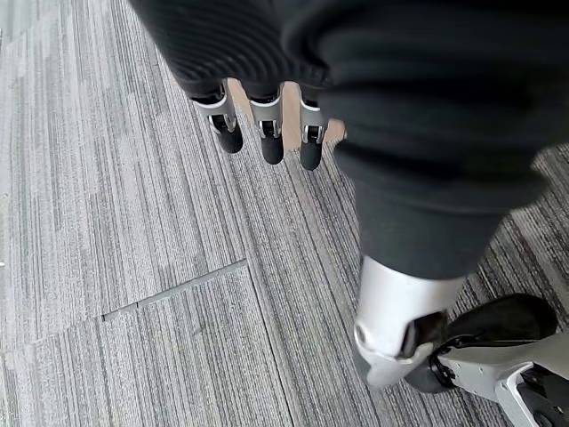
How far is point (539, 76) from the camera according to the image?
0.041 m

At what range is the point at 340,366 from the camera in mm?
390

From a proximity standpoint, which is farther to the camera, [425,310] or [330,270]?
[330,270]

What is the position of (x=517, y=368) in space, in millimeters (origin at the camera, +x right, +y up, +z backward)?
(172, -107, -213)

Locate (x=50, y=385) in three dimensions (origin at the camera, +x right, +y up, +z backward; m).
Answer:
(-0.467, -0.303, -0.533)

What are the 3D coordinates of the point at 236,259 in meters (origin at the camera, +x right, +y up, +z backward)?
(-0.094, -0.051, -0.466)

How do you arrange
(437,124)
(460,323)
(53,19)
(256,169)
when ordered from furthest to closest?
(53,19), (256,169), (460,323), (437,124)

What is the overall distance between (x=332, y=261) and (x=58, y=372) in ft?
1.877

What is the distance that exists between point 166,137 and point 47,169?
35.0cm

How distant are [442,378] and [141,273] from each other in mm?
503

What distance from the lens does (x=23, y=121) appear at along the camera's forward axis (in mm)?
748

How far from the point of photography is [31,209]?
2.153ft

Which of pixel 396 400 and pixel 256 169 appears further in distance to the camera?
pixel 256 169

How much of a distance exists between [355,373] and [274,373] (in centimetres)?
11.8

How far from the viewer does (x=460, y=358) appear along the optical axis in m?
0.305

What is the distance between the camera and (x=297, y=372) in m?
0.404

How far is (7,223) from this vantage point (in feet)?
2.216

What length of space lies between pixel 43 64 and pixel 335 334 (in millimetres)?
1047

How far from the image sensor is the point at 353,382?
381 mm

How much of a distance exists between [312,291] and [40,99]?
894 mm

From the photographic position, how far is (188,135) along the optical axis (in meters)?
0.552

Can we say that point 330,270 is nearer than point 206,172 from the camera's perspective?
Yes

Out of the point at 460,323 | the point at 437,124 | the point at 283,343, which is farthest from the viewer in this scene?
the point at 283,343
